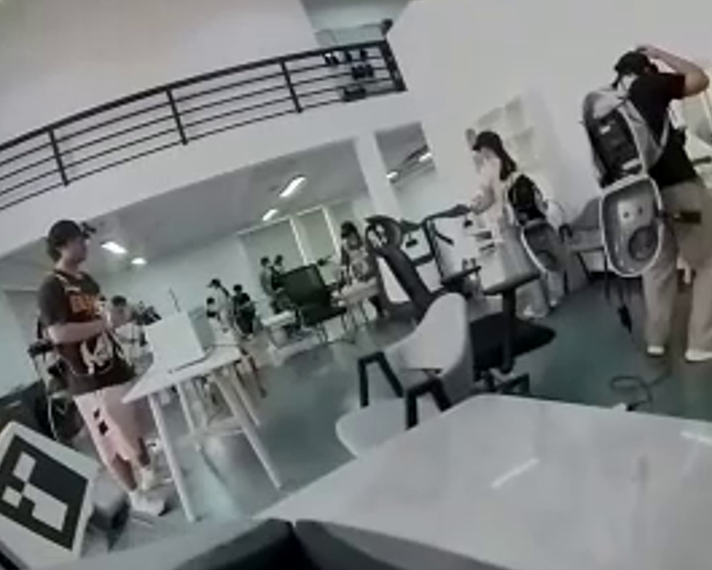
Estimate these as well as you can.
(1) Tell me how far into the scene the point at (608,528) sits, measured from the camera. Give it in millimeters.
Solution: 367 millimeters
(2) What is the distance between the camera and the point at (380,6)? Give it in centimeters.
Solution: 695.8 centimeters
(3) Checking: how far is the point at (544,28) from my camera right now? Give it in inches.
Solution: 133.6 inches
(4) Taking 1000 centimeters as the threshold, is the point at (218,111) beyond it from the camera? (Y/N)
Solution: N
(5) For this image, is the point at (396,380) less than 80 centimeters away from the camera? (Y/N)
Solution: N
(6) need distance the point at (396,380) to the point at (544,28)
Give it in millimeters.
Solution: 3665 millimeters
